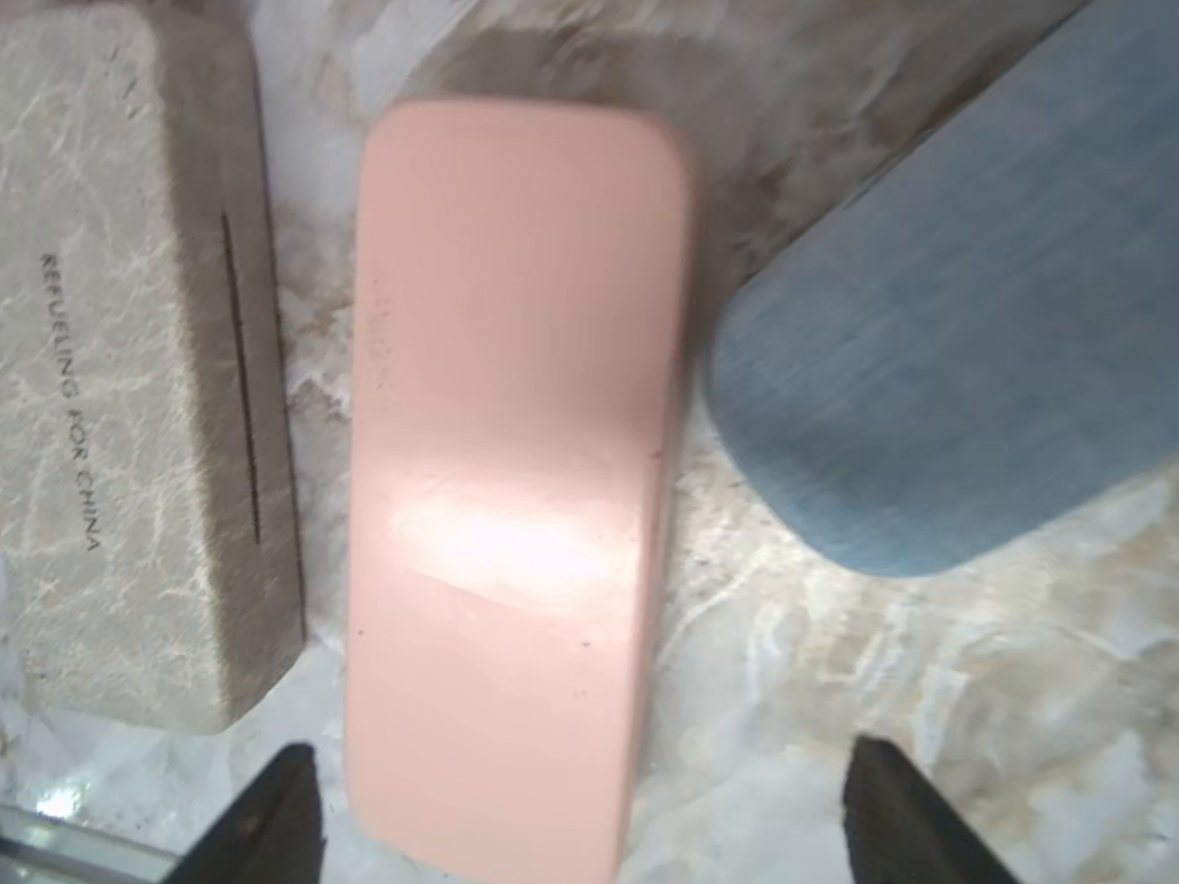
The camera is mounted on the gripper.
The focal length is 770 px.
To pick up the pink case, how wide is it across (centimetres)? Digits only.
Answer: 6.6
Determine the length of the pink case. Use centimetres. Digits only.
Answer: 15.9
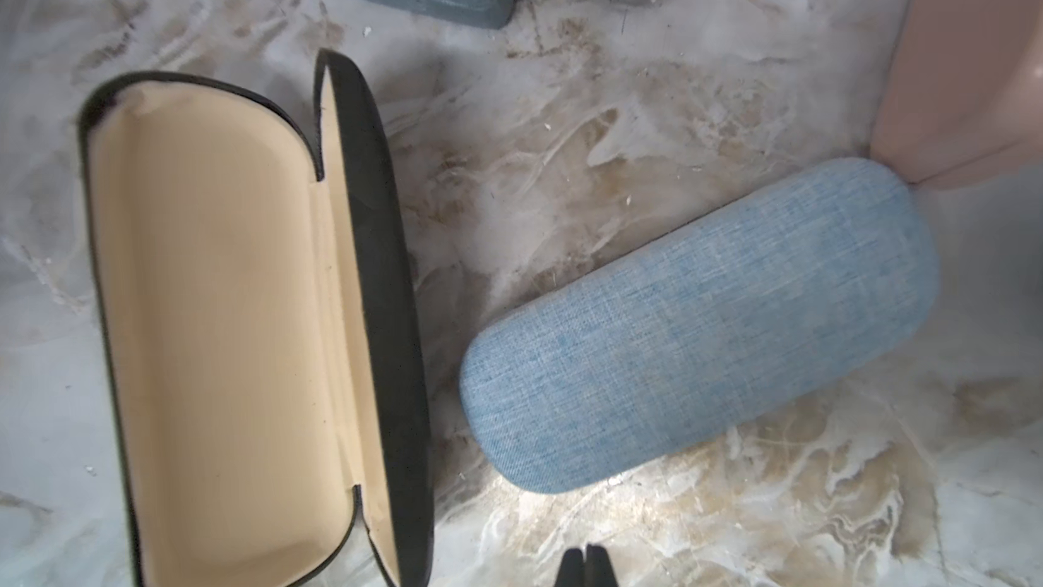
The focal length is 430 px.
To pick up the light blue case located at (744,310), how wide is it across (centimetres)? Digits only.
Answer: 5.9
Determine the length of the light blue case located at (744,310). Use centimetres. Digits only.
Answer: 15.4
